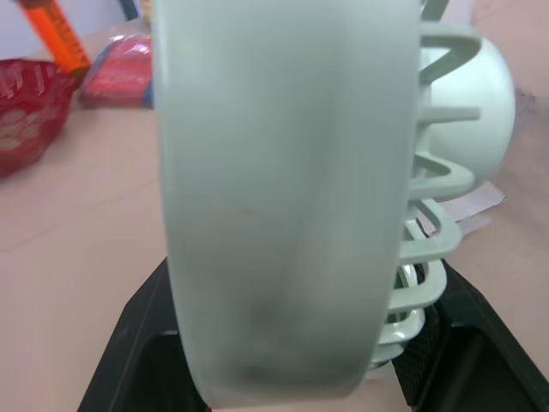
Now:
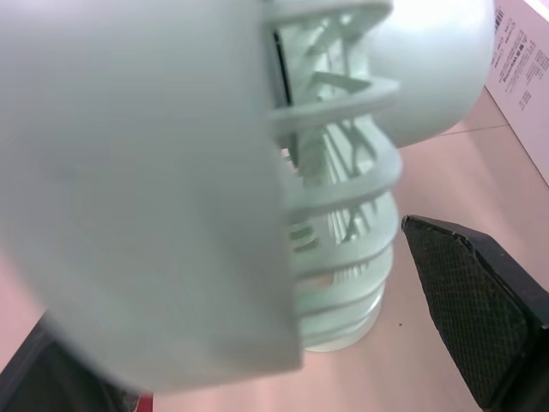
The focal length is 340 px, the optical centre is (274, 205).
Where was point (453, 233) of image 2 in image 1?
on the gripper
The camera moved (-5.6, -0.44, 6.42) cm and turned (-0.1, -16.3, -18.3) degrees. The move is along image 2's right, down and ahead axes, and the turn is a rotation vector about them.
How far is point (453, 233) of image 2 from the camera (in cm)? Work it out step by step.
Same point in image 1: it moves with the camera, so can't triangulate
Estimated depth ≈ 7.7 cm
